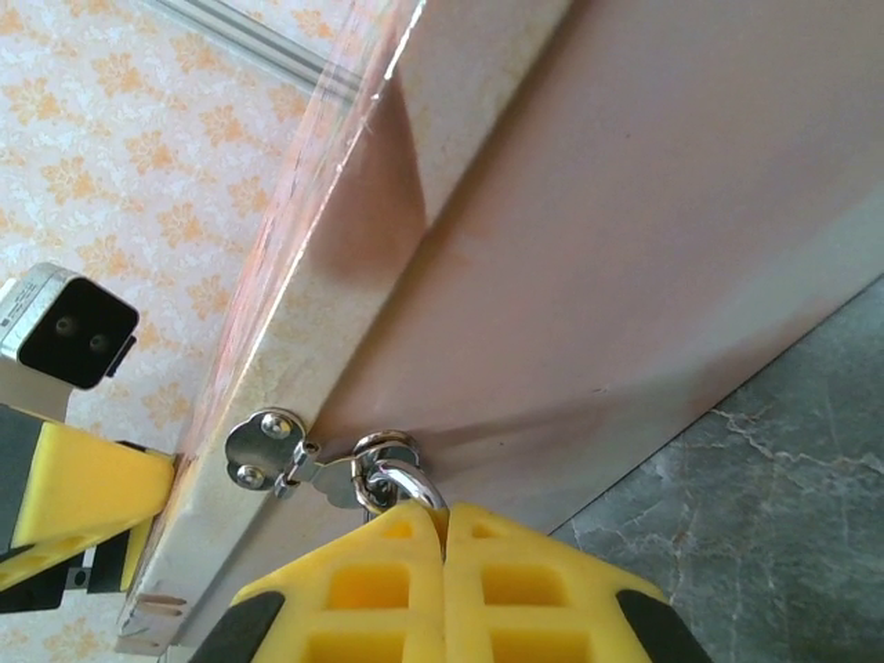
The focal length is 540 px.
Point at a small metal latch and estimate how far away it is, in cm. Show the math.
Position in the image: (271, 455)
Edge pixels: (227, 443), (428, 481)
Apparent size = sqrt((428 - 227)^2 + (481 - 443)^2) = 205 px
Real size: about 3.6 cm
Depth = focal length * real size / apparent size = 540 * 3.6 / 205 = 9.5 cm
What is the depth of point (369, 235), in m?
0.072
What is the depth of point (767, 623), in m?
0.086
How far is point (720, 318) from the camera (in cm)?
9.1
